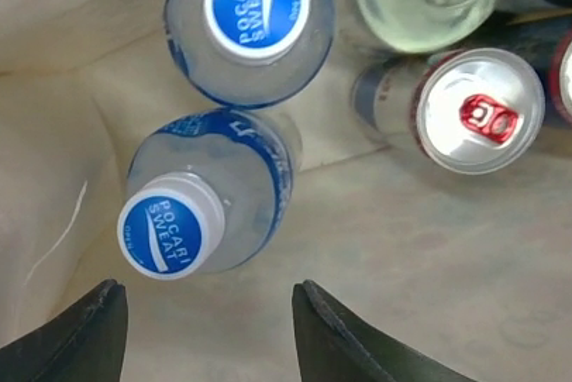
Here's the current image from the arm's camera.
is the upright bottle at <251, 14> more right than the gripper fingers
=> yes
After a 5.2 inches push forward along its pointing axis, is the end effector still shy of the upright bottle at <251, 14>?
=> no
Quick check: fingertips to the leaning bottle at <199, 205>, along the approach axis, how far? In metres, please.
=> Something like 0.028 metres.
